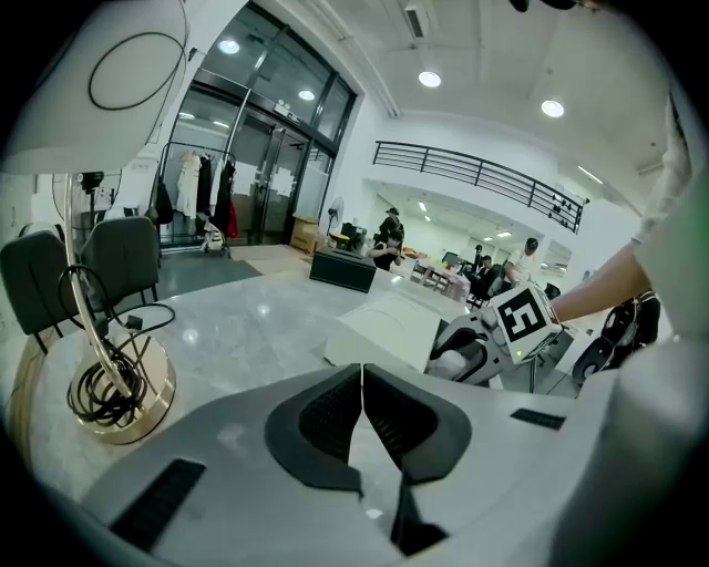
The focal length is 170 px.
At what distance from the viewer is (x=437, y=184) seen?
377.9 cm

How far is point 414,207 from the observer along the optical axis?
18.989ft

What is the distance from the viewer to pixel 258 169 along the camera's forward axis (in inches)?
94.15

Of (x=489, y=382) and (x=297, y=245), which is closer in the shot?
(x=489, y=382)

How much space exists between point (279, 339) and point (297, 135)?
4.029 metres

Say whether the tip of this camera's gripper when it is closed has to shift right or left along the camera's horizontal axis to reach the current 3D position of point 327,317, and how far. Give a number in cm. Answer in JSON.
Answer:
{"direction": "left", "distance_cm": 7.7}

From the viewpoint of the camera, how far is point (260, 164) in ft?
7.767

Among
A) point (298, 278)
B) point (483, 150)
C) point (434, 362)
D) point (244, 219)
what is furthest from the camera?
point (483, 150)

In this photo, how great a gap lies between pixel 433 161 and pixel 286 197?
12.953 feet

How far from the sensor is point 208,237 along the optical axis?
1.848 meters

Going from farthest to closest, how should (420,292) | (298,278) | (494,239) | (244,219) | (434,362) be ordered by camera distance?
(494,239)
(244,219)
(420,292)
(298,278)
(434,362)

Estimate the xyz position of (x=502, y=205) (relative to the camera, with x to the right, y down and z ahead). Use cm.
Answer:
(353.9, -193.4, 314.2)

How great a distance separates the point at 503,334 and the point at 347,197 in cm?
486.4

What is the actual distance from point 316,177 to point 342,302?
420.8 cm

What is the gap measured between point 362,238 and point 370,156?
2.642 m

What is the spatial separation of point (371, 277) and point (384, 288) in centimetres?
13.9

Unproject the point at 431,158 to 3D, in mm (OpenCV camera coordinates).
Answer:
(2022, -3460, 3783)

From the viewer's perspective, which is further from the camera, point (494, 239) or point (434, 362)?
point (494, 239)

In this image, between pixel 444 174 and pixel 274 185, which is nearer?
pixel 274 185

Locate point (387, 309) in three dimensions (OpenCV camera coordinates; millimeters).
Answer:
(56, 49, 318)

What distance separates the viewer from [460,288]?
1.585 metres

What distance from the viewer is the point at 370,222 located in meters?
5.914

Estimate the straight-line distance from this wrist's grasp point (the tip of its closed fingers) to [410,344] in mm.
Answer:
147

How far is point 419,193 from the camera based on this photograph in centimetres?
445.9

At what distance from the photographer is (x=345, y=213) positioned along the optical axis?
4.553 m

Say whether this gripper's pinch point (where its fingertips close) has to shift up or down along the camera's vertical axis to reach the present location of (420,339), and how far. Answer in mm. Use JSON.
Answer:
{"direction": "down", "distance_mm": 37}

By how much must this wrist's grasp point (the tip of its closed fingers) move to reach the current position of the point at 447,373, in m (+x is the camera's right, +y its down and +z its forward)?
(0.135, 0.092, 0.124)
